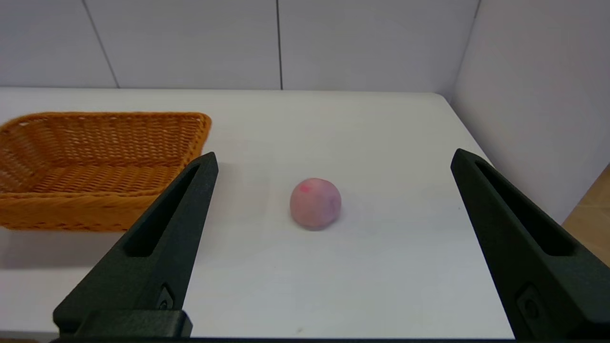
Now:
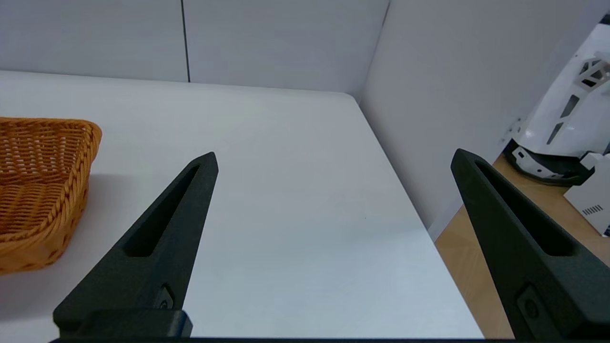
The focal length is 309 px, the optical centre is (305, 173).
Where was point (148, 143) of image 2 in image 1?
[247, 138]
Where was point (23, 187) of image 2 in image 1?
[153, 169]
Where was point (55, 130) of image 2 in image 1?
[178, 121]
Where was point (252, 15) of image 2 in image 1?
[340, 23]
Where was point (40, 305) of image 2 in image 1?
hidden
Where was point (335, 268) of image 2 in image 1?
[426, 253]
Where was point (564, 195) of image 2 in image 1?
out of view
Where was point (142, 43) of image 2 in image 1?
[244, 57]
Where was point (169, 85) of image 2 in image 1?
[264, 93]
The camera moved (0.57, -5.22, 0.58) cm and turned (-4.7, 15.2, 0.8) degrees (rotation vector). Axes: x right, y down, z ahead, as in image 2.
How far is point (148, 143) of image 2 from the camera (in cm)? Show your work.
Match in image 1: (247, 138)
Lens distortion: small
With the camera's turn undone = (247, 138) rotated by (4.7, -15.2, -0.8) degrees = (153, 109)
Disparity in y = 109 - 143 = -34 px
Pixels from centre = 109 - 173 = -64 px
Depth = (focal length * move down - pixels from centre * move ahead) / disparity = (309 * (-5.22) - (-64) * 0.58) / (-34) = (-1612.98 - (-37.12)) / (-34) = -1575.86 / (-34) = 46.3 cm
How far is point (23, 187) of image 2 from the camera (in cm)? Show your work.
Match in image 1: (153, 169)
Lens distortion: small
With the camera's turn undone = (153, 169) rotated by (4.7, -15.2, -0.8) degrees = (31, 143)
Disparity in y = 143 - 187 = -44 px
Pixels from centre = 143 - 173 = -30 px
Depth = (focal length * move down - pixels from centre * move ahead) / disparity = (309 * (-5.22) - (-30) * 0.58) / (-44) = (-1612.98 - (-17.4)) / (-44) = -1595.58 / (-44) = 36.3 cm
